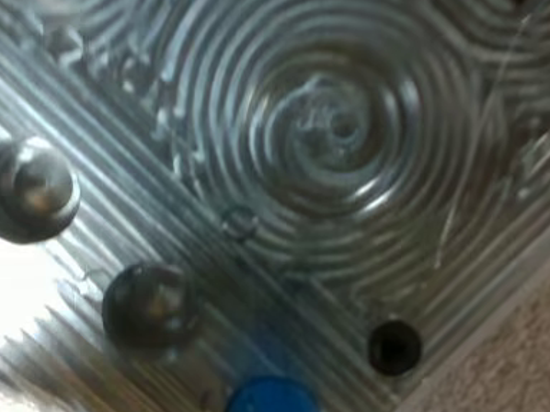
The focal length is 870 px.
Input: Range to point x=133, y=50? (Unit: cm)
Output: About 15.1 cm.
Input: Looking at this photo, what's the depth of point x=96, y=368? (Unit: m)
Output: About 0.156 m.
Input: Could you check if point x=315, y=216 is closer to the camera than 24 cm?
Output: Yes.
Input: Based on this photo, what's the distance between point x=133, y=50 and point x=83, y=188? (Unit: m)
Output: About 0.025 m.
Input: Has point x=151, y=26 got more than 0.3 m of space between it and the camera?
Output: No.
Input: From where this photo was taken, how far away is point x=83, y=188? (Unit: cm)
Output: About 15.3 cm.
